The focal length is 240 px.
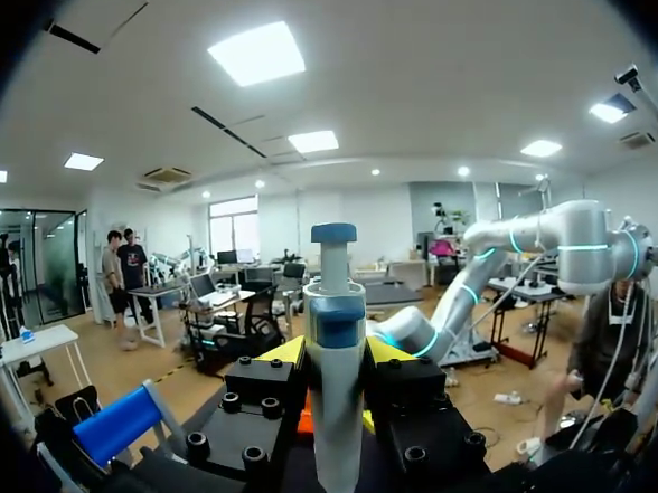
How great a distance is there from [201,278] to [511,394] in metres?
3.021

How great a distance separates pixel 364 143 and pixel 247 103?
188.2 centimetres

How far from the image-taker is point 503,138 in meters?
2.551

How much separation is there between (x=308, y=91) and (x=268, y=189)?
3509 mm

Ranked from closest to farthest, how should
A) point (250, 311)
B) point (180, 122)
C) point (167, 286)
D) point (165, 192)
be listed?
point (250, 311) < point (180, 122) < point (167, 286) < point (165, 192)

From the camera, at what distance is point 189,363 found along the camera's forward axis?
2068mm

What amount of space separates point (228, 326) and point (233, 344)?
117.6 centimetres

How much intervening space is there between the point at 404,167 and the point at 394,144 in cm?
88.5

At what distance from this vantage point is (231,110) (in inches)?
78.98

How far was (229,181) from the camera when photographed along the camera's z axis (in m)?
4.233

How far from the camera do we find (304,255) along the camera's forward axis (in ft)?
17.707

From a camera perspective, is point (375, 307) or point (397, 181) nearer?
point (375, 307)

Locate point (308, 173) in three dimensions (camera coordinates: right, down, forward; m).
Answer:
(-0.396, -1.383, 4.370)

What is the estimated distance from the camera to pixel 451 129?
2.600 m

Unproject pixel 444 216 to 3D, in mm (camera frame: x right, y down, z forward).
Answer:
(1147, -303, 2154)

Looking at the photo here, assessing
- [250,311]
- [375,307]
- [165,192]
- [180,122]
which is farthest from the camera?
[165,192]

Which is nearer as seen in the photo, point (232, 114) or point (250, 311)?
point (250, 311)

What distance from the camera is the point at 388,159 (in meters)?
3.706

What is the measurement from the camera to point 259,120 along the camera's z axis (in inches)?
92.02

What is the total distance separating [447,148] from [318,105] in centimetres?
232.0

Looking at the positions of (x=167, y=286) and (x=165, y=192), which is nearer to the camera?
(x=167, y=286)

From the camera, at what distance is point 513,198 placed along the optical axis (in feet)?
15.077

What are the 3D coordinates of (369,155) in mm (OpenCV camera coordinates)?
(671, -1504, 3705)
